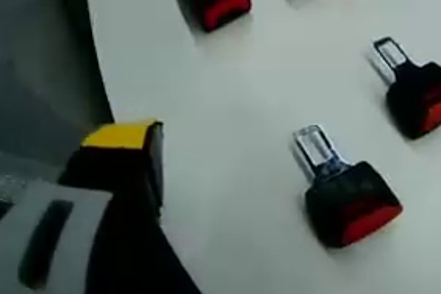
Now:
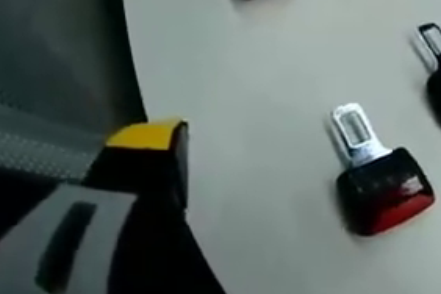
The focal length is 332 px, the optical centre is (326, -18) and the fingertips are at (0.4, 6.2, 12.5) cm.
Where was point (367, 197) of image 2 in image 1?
[336, 210]
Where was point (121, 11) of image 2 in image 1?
[92, 50]
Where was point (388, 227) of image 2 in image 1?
[358, 238]
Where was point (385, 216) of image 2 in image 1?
[354, 228]
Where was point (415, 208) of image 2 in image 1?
[382, 219]
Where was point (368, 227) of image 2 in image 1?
[338, 239]
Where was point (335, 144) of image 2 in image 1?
[300, 162]
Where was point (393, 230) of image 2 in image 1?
[362, 241]
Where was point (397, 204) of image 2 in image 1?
[365, 215]
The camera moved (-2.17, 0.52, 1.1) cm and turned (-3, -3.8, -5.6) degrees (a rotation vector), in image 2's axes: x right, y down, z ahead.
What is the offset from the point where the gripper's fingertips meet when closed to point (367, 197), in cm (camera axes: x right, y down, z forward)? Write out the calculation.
Same point in image 1: (336, 210)
Lens distortion: too large to triangulate
Depth by eye ≈ 15.9 cm
Right of the camera ≈ 2.3 cm
Down from the camera ≈ 12.2 cm
Offset = (right, down, depth) − fingertips = (2.3, 12.2, 15.9) − (0.4, 6.2, 12.5) = (1.9, 6.0, 3.4) cm
Would closing now pinch that exact spot? no
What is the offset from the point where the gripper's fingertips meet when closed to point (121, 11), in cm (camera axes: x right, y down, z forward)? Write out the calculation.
Same point in image 1: (92, 50)
Lens distortion: too large to triangulate
Depth by eye ≈ 26.1 cm
Right of the camera ≈ -18.8 cm
Down from the camera ≈ 2.7 cm
Offset = (right, down, depth) − fingertips = (-18.8, 2.7, 26.1) − (0.4, 6.2, 12.5) = (-19.2, -3.5, 13.6) cm
Would closing now pinch that exact spot? no
